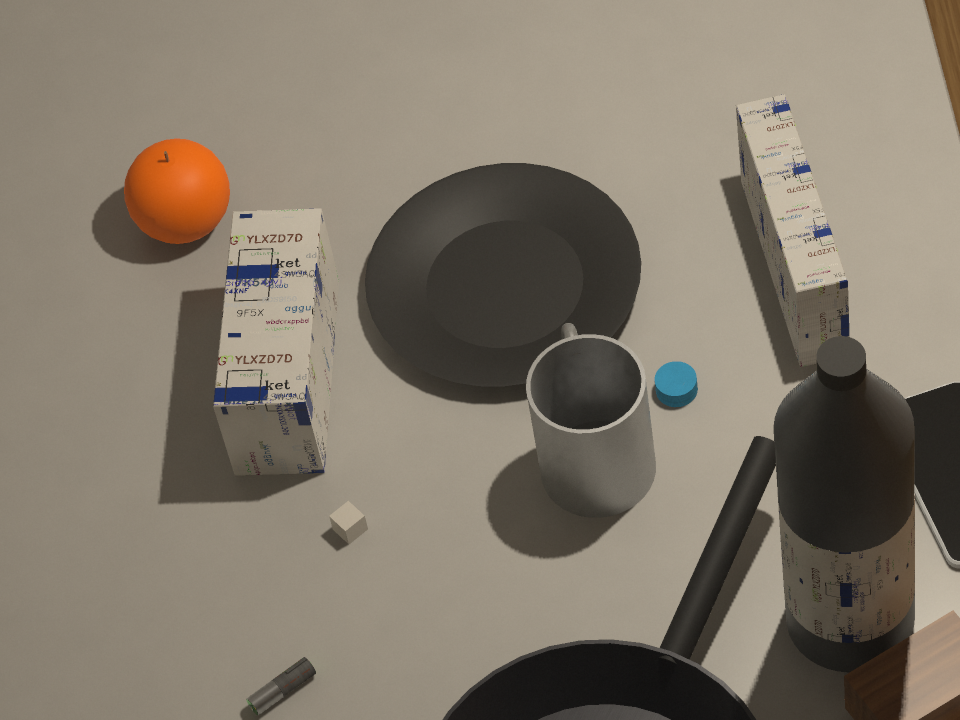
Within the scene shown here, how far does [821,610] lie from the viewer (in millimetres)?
2166

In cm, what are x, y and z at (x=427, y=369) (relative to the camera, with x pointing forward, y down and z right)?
(238.4, 0.7, -3.8)

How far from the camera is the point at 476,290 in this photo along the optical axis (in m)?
2.44

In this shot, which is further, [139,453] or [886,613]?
[139,453]

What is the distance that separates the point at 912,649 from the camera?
7.148 ft

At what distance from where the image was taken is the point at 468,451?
7.747 ft

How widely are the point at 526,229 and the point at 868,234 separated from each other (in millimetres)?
255

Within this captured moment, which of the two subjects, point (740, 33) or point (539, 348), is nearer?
point (539, 348)

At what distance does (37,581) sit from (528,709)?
0.38 meters

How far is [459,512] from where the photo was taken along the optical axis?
2.33 metres

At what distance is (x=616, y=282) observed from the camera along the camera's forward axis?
7.928 feet

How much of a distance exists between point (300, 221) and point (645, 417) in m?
0.31

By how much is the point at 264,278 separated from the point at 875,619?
51.0cm

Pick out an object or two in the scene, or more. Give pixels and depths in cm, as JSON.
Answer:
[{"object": "mug", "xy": [586, 400], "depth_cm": 233.7}, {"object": "plate", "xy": [500, 271], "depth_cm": 244.6}]

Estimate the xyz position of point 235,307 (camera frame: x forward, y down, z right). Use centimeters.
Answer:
(234.5, -3.7, -17.5)

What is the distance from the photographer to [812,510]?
6.788 ft

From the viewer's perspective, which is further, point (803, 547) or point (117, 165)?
point (117, 165)

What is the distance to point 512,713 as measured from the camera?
7.270 ft
